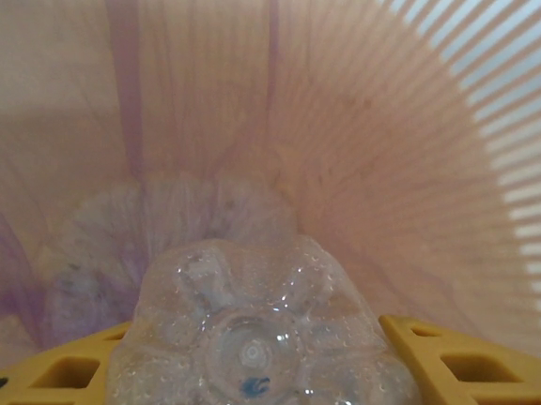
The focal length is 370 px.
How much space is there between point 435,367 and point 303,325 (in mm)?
23

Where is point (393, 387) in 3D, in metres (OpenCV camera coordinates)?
(0.020, 0.030, 0.060)

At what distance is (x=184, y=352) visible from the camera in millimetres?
63

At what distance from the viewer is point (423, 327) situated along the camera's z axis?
0.076 metres

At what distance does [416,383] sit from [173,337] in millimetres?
43

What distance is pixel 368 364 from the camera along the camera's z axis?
0.067 meters

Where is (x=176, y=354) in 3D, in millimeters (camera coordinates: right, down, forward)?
(-16, 26, 63)

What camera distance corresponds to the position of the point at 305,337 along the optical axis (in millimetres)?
66

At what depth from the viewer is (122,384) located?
6.1cm

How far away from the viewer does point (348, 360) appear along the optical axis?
6.8 centimetres

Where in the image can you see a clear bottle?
(253, 334)

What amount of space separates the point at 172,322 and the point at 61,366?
0.83 inches

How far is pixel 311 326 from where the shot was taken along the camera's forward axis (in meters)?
0.068

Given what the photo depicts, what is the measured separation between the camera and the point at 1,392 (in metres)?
0.057
